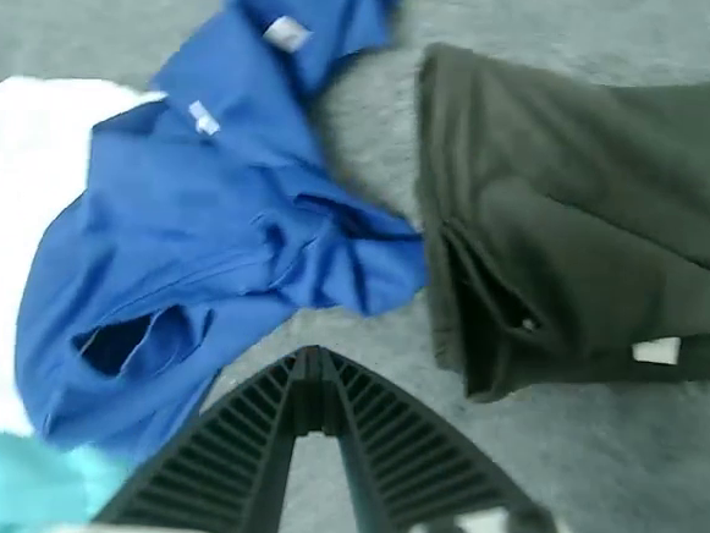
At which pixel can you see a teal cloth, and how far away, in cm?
(7, 493), 26.8 cm

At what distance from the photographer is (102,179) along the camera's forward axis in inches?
10.43

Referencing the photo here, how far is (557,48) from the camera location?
299 mm

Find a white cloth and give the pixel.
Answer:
[14,180]

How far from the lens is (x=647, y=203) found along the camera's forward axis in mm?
261

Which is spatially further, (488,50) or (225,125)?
(488,50)

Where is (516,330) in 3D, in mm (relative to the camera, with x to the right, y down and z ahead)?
(73, 29, 248)

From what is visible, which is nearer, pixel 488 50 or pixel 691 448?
pixel 691 448

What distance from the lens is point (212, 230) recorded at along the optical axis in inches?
10.79

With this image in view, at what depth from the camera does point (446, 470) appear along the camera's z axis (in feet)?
0.293

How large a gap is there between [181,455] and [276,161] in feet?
0.606

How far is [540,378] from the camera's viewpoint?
0.836ft

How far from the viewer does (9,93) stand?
31.9 cm

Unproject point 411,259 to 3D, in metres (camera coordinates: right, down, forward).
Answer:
(0.027, -0.003, 0.266)

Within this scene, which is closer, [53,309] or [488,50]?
[53,309]

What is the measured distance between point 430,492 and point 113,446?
0.228 metres

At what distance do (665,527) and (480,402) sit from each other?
9.3 centimetres

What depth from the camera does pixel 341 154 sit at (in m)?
0.301

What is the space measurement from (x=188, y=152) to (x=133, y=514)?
21.7 cm
